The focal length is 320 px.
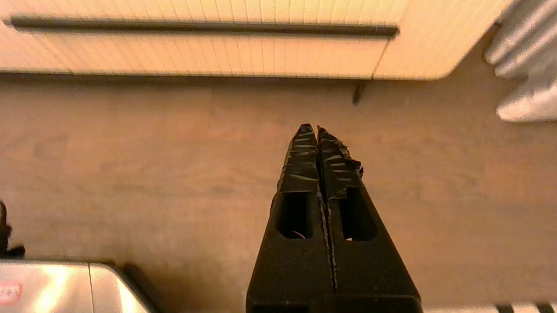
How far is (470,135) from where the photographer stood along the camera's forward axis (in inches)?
28.08

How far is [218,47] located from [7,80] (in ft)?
1.932

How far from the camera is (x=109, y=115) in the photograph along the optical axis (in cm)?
75.5

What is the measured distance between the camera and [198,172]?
705mm

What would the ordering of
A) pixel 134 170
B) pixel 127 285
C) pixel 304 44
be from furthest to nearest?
pixel 134 170
pixel 304 44
pixel 127 285

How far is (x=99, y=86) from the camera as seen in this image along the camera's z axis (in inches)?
30.71

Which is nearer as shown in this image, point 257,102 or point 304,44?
point 304,44

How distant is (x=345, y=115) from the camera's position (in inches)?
29.21

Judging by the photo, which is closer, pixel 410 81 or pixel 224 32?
pixel 224 32

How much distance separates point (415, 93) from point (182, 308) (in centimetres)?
68.5

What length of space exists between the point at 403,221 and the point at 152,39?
58.6 cm

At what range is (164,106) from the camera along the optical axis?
76.1 cm

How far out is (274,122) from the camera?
743 mm

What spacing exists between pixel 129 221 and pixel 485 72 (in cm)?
88.7

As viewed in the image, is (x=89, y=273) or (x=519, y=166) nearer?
(x=89, y=273)

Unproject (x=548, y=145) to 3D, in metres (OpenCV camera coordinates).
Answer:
(0.608, -0.025, 0.705)

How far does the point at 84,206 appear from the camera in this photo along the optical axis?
684mm

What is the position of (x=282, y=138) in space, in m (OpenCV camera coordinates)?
(0.009, -0.041, 0.728)

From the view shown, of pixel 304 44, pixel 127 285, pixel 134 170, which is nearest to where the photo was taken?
pixel 127 285

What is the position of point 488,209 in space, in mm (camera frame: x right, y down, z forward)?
(439, 110, 657)

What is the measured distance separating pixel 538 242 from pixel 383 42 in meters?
0.514

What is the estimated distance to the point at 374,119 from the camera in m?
0.735

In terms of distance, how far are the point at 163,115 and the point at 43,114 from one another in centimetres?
28.1
